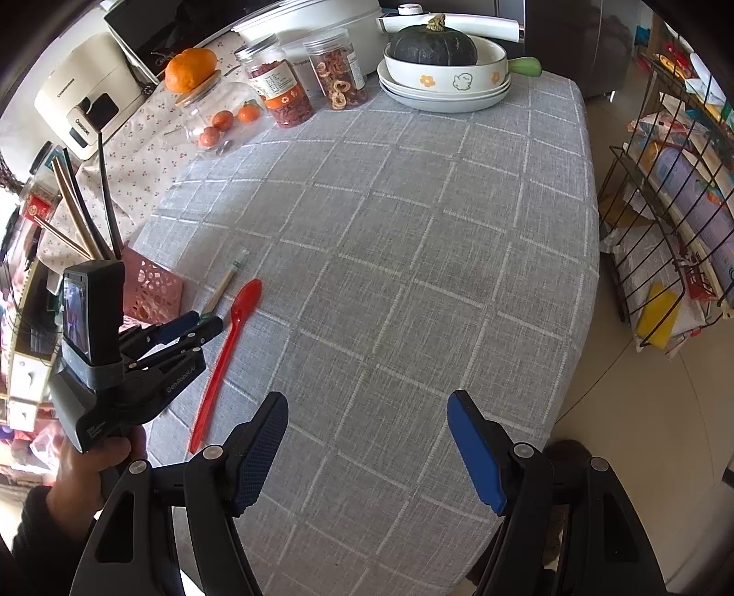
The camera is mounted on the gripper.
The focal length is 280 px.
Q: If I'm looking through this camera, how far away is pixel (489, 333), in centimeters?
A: around 19.5 centimeters
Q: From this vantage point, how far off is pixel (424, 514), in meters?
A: around 0.169 meters
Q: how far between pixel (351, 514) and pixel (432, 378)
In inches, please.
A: around 4.8 inches
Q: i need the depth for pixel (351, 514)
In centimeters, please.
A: around 18.0 centimeters
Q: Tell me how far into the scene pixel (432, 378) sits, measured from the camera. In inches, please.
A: around 7.7 inches
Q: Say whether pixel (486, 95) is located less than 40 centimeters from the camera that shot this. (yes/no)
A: yes
